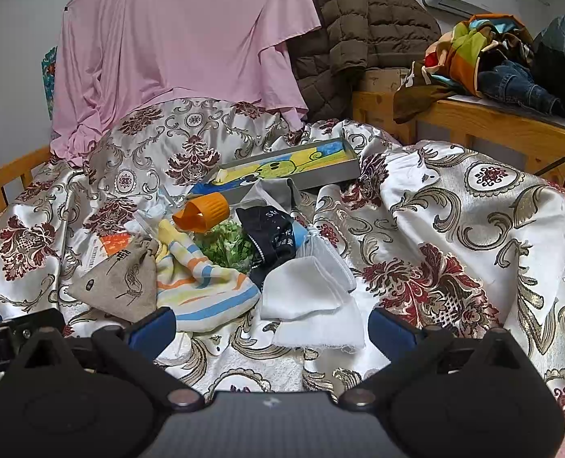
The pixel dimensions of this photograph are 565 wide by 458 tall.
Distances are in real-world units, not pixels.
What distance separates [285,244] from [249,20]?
3.868 ft

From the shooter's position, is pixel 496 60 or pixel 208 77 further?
pixel 208 77

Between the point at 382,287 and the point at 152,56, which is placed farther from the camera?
the point at 152,56

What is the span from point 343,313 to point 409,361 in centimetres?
20.9

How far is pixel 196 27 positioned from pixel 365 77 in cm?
77.8

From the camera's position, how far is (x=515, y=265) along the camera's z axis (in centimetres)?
22.8

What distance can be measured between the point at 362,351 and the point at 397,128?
0.597 meters

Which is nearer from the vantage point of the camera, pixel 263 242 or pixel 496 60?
pixel 263 242

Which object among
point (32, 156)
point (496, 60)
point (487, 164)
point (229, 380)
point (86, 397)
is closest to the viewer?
point (86, 397)

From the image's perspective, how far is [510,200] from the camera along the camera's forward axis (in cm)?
25.8

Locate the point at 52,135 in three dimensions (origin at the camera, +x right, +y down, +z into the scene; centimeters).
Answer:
(-111.6, -47.0, 109.5)

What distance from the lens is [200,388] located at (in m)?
0.231

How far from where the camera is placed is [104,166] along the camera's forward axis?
0.752m

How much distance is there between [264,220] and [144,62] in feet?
3.758

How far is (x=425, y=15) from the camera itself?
31.79 inches

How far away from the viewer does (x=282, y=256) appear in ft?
1.207

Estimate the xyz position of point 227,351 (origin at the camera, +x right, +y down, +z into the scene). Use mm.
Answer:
(-53, 119, 271)

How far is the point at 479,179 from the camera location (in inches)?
12.03

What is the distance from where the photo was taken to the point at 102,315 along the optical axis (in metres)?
0.306

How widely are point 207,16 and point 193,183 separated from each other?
0.858 metres

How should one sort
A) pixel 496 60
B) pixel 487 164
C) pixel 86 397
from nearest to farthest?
pixel 86 397 → pixel 487 164 → pixel 496 60

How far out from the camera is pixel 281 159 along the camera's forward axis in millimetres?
768

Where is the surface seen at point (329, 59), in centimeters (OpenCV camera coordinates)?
(16.0, -56.7, 88.4)
